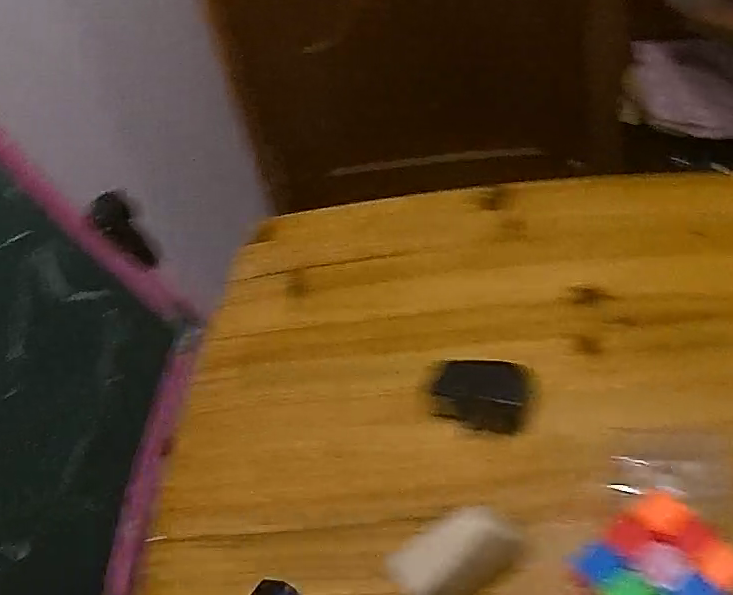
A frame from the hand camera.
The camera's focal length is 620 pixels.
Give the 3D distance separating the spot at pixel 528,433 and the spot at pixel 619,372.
Taking depth into account, the spot at pixel 528,433 and the spot at pixel 619,372 are 7 cm apart.
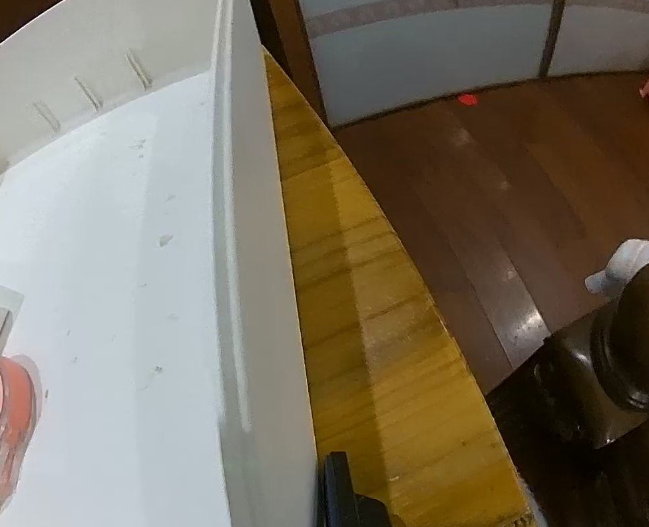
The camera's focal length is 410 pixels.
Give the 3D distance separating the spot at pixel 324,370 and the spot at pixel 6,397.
Taking depth into account, the spot at pixel 324,370 and the spot at pixel 6,397 are 14 cm apart.
